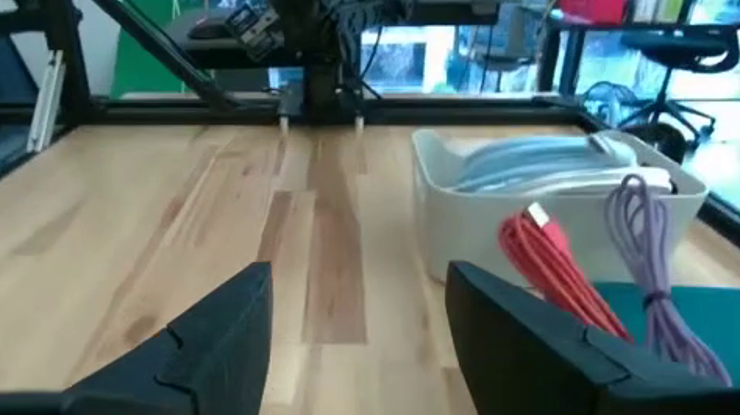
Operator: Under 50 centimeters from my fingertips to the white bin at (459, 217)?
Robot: yes
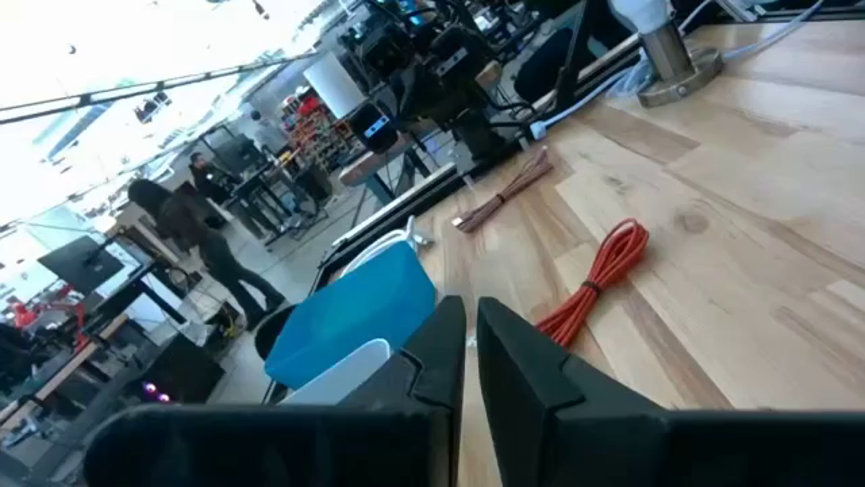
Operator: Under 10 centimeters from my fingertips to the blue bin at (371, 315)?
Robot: no
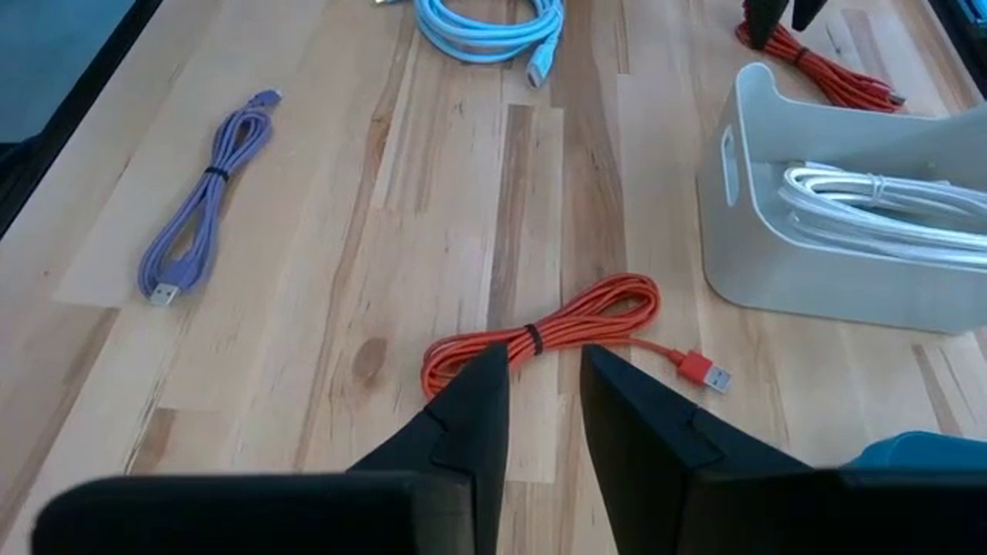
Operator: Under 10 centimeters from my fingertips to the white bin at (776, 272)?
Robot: no
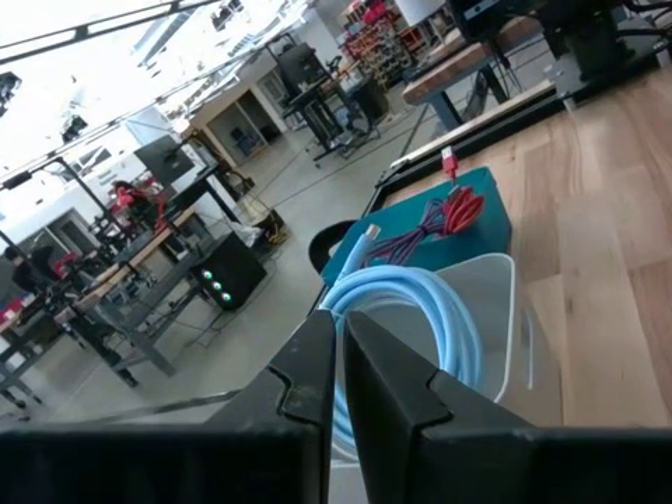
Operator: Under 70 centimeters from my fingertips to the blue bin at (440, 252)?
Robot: yes
